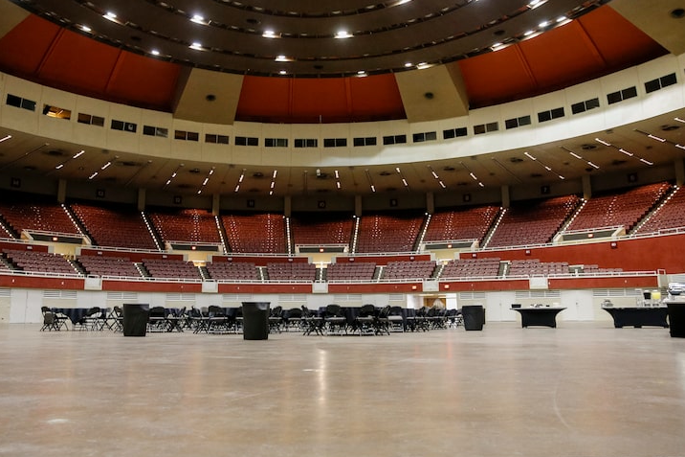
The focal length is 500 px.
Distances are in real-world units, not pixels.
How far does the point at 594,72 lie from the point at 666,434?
27.0 meters

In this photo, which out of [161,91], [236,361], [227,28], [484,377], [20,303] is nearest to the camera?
[484,377]

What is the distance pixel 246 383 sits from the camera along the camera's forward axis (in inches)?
165

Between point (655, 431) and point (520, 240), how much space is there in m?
29.4

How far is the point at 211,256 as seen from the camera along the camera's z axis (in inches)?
1256

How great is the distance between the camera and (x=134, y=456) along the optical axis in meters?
2.00

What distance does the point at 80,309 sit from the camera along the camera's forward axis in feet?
60.3

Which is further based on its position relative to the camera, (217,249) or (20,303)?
(217,249)

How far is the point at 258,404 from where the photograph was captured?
3.20m

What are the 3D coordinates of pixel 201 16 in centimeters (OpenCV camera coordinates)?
(-490, -734, 1737)

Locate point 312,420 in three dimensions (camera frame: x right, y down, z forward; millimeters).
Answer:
(-165, 1038, 2739)

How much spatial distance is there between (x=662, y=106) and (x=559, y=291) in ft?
31.3

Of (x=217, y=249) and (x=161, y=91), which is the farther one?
(x=217, y=249)

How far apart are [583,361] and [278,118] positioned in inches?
1043

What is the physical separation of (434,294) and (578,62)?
13946 millimetres

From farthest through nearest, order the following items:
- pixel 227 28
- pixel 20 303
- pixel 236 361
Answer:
1. pixel 20 303
2. pixel 227 28
3. pixel 236 361

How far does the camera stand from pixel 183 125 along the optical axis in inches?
1089

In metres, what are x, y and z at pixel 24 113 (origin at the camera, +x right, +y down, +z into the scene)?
(-14.86, -5.36, 23.18)

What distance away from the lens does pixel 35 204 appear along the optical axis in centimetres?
3039

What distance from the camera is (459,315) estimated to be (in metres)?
21.7

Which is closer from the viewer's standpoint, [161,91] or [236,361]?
[236,361]

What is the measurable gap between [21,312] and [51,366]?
69.5 ft

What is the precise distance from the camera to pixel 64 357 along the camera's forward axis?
6.63 m
